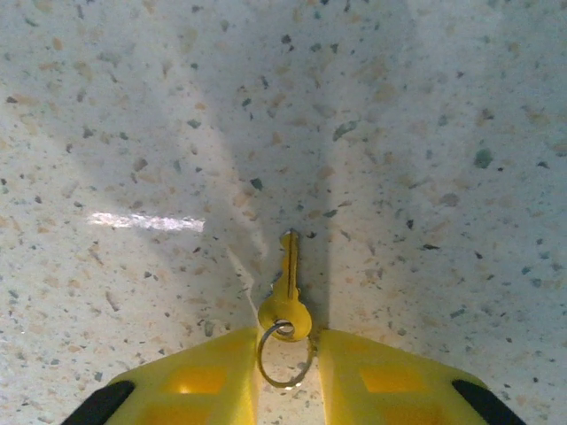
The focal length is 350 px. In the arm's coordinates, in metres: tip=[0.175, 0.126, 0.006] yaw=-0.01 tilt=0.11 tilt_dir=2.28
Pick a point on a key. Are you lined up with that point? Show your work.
Key: pixel (282, 305)
Spot straight below the gripper: (289, 344)
Gap right in the image ~ -0.001 m
Gap up in the image ~ 0.015 m
Image right, in the arm's axes = (cos(yaw), sin(yaw)) = (cos(-0.01), sin(-0.01)) = (1.000, -0.010)
Image up, in the arm's axes = (-sin(yaw), cos(yaw)) = (0.010, 1.000)
Move = gap right * image right + gap up * image up = -0.001 * (1.000, -0.010) + 0.015 * (0.010, 1.000) = (-0.001, 0.015) m
Target = tip + move = (0.175, 0.126) + (-0.001, 0.015) = (0.174, 0.141) m
Length of the move = sqrt((-0.001)**2 + 0.015**2) = 0.015 m
Lined up (within 0.02 m)? 0.015 < 0.02, so yes
